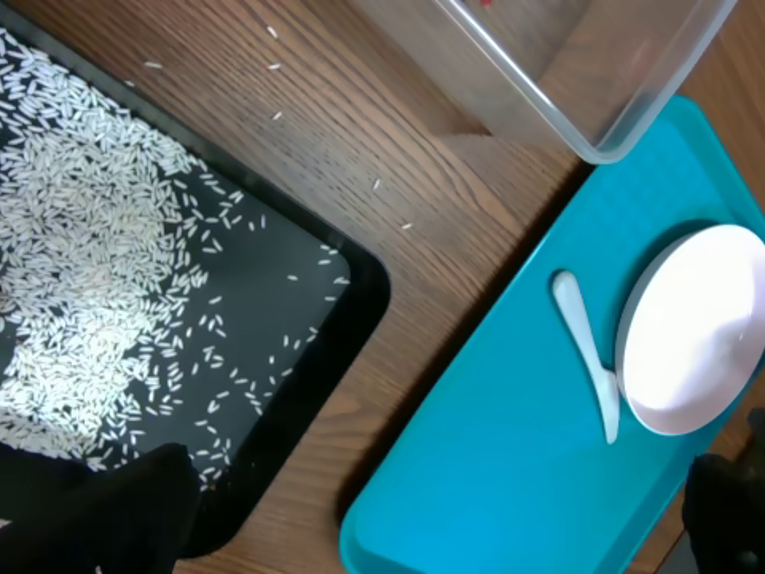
Q1. Tell me whether the black tray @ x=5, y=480 is left or right of the end effector.
A1. left

Q2. In the approach direction, what's the distance between the fingertips and the black tray, in cm? Just the number.
A2. 10.3

Q3. Up or down relative to the camera picture to get the arm pointing at the black tray?
A3. down

